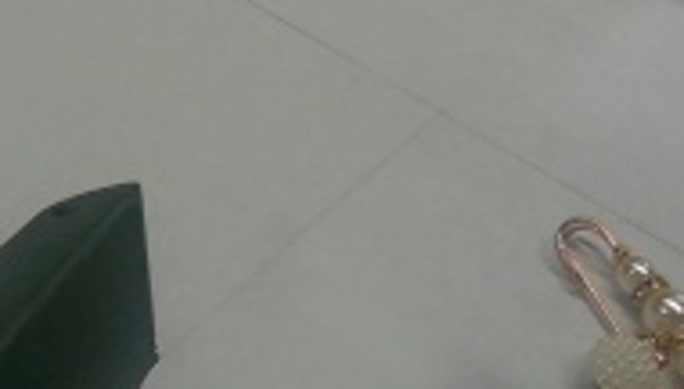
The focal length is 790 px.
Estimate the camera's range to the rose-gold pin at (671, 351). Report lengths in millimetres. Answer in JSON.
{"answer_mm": 139}

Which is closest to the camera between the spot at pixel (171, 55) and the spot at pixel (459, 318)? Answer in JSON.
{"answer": "spot at pixel (459, 318)"}

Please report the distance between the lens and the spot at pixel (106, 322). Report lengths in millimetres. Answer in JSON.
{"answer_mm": 82}

